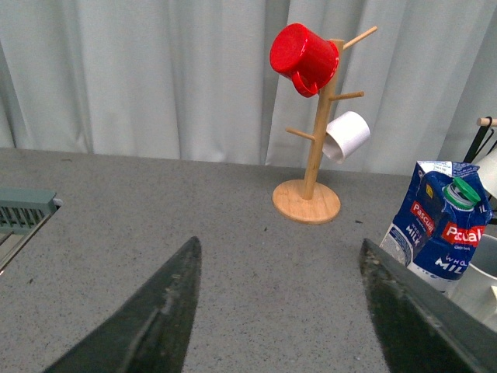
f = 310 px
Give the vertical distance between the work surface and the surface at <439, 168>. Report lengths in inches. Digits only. 7.8
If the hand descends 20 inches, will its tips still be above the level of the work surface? No.
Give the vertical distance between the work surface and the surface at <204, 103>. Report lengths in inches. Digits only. 5.2
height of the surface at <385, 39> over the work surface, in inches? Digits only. 11.0
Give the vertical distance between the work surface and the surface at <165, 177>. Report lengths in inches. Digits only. 0.0
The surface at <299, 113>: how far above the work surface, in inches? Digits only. 5.2
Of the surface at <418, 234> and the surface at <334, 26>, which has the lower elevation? surface at <418, 234>
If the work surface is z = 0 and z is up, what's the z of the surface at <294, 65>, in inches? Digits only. 10.4
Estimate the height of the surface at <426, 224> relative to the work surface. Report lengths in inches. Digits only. 5.4
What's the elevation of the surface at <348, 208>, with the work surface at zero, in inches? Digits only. 0.0
